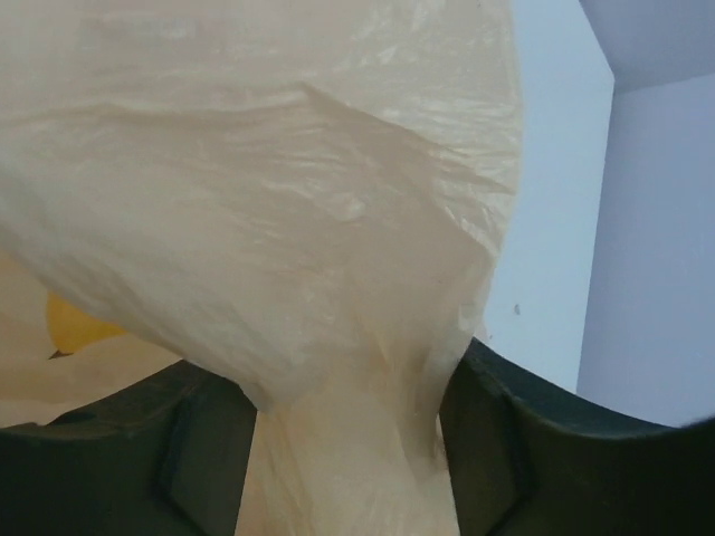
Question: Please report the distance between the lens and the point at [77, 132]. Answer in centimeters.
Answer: Approx. 15.6 cm.

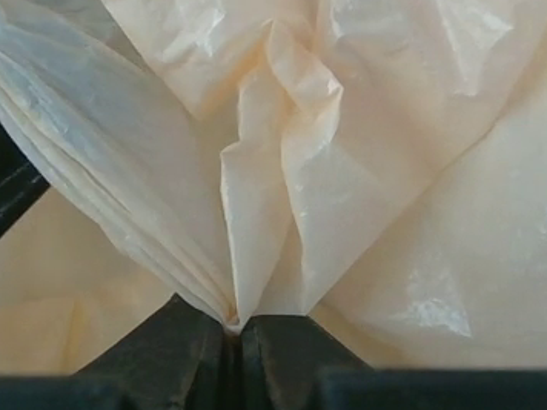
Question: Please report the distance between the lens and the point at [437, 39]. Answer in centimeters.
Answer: Approx. 13.1 cm.

